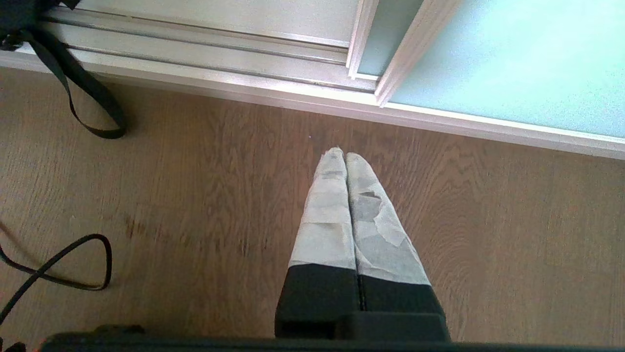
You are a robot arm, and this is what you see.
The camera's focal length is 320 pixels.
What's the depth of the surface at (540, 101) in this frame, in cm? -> 40.6 centimeters
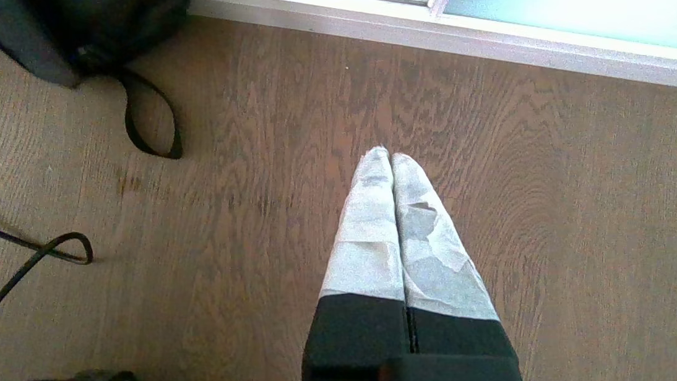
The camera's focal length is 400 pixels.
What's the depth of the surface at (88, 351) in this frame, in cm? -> 59.1 centimeters
